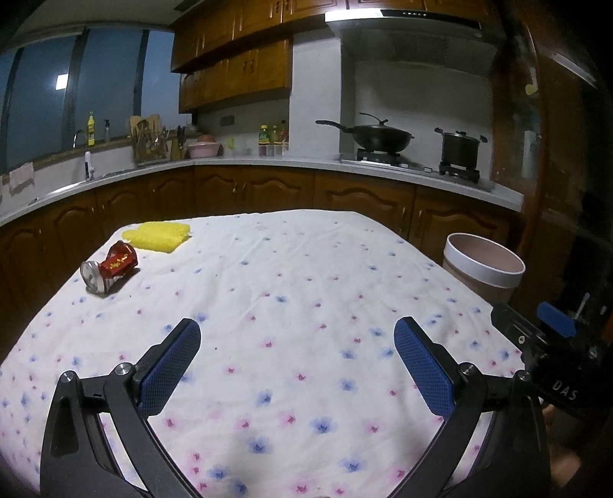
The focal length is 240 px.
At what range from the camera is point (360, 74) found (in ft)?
3.836

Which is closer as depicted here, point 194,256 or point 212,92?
point 194,256

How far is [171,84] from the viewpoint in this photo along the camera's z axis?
5.075ft

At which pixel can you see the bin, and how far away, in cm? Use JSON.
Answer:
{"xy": [483, 270], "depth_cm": 32.1}

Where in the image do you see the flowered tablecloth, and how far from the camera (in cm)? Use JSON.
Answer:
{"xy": [306, 306], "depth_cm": 27.3}

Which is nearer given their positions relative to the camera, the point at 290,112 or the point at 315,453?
the point at 315,453

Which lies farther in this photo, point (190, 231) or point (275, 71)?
point (275, 71)

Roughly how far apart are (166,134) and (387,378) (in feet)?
6.457

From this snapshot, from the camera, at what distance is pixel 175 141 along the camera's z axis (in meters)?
1.603

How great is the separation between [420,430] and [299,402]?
0.101m

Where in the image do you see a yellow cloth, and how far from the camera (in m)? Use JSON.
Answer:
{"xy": [157, 236], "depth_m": 0.412}

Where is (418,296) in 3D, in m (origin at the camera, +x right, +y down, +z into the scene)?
(0.167, 0.060, 0.286)

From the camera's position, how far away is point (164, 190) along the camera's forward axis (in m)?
1.292

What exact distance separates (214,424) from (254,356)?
0.078 meters

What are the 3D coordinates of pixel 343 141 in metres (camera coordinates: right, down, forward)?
(0.274, -0.631, 1.223)

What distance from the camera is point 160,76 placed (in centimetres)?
143.2

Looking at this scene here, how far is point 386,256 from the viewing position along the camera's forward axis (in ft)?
1.315

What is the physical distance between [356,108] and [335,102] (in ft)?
0.836

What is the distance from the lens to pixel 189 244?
0.424 m

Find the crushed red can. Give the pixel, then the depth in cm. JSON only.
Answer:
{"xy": [109, 271], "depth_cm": 25.8}

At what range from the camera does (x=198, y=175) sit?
1.438 metres
